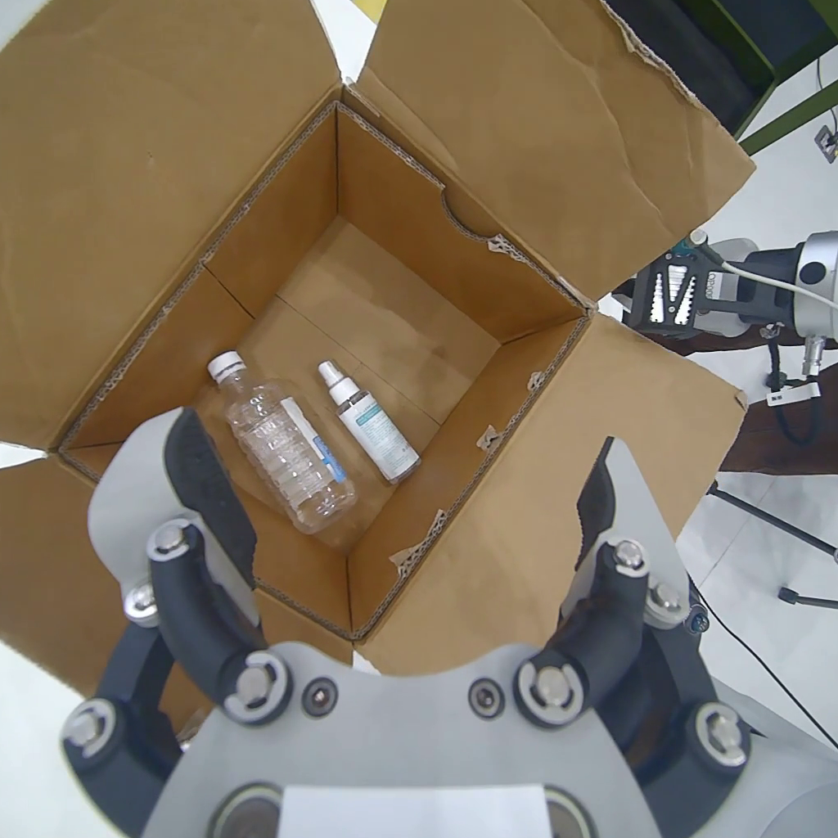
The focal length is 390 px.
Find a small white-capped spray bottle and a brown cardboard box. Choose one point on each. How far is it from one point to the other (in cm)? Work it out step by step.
Small white-capped spray bottle: at (371, 429), depth ≈ 38.6 cm
Brown cardboard box: at (405, 230), depth ≈ 35.3 cm
Difference across the image ≈ 18.4 cm
Depth difference = 38.6 − 35.3 = 3.3 cm
Straight-line distance = √(difference across the image² + depth difference²) = √(18.4² + 3.3²) = 18.7 cm
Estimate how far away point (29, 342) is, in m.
0.194
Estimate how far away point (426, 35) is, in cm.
21.9
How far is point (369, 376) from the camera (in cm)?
41.9
